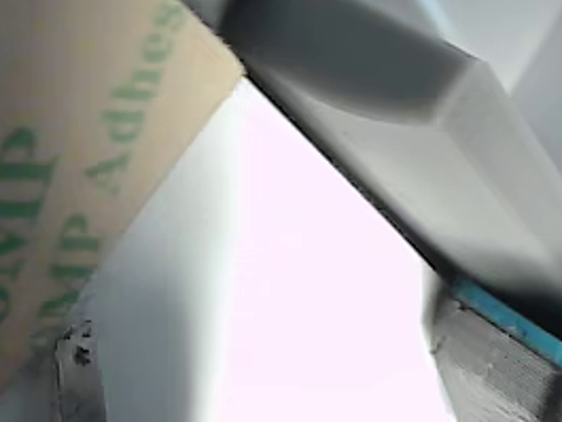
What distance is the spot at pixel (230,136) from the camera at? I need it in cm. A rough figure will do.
12 centimetres
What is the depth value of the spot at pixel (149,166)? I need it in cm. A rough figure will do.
11 centimetres
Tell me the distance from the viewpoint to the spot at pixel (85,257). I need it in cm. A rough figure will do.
11 centimetres
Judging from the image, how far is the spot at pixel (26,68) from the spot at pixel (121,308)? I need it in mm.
27 millimetres
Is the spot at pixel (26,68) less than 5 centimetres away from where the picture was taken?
no
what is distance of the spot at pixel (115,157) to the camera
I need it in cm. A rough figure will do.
11 centimetres
